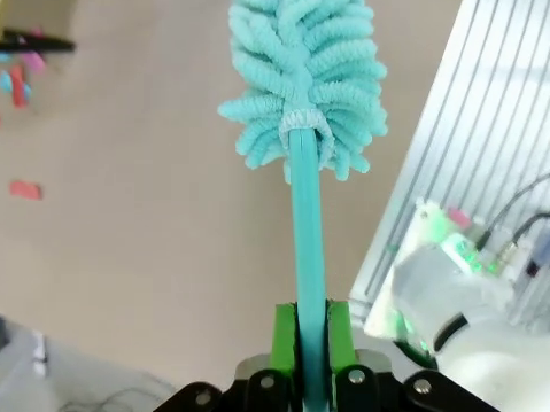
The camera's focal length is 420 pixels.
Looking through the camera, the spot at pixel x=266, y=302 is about 20 inches away.
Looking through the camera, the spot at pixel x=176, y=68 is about 16 inches away.
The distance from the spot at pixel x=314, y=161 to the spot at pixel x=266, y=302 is 15 inches.
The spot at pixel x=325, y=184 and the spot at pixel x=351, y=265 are 4 inches apart.
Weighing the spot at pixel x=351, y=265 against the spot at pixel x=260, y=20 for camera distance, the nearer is the spot at pixel x=260, y=20.
